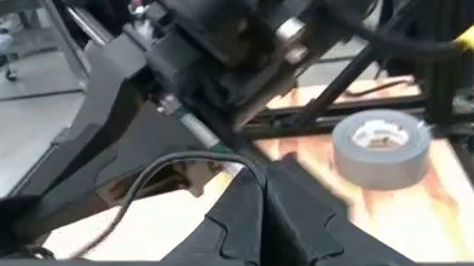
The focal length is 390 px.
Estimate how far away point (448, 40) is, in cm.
56.4
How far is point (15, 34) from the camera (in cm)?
334.5
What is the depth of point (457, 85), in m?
0.60
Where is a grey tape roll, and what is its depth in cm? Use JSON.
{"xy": [381, 139], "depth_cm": 57.6}
